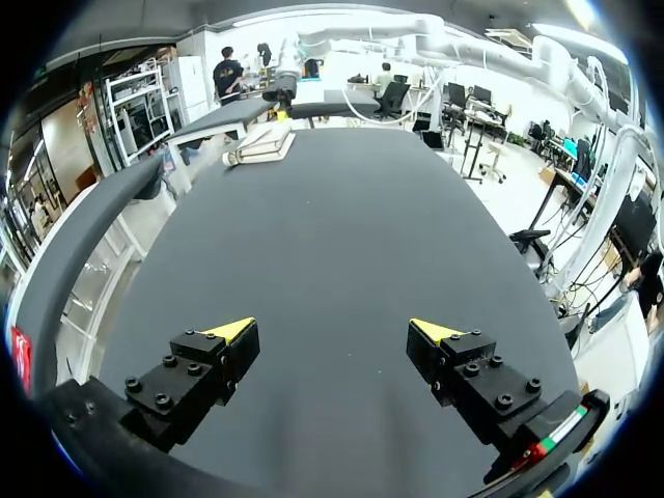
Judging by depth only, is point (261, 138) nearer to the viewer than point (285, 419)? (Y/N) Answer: N.
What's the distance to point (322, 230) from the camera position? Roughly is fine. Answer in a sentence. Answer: The distance from the camera to point (322, 230) comes out to 351 millimetres.
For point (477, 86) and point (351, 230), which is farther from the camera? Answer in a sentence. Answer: From the camera's viewpoint, the farther of point (477, 86) and point (351, 230) is point (477, 86).
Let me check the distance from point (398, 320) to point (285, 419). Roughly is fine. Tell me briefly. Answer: Straight-line distance, point (398, 320) to point (285, 419): 167 millimetres.
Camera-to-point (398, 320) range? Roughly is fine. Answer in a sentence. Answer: From where the picture was taken, point (398, 320) is about 238 millimetres away.
